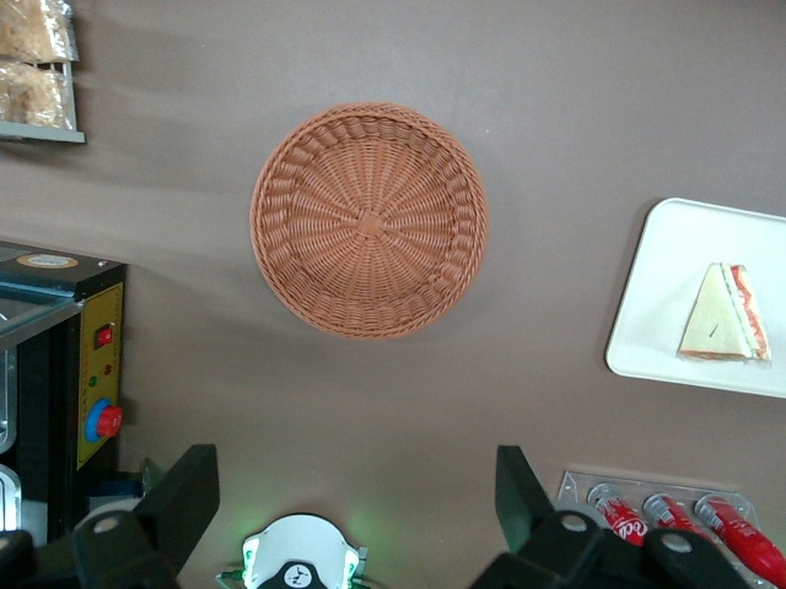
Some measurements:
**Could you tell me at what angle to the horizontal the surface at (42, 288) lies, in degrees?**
24

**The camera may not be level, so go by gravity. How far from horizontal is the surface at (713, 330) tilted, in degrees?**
84

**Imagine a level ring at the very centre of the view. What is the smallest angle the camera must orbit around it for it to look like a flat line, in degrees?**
75

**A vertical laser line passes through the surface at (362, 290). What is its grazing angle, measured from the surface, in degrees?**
85

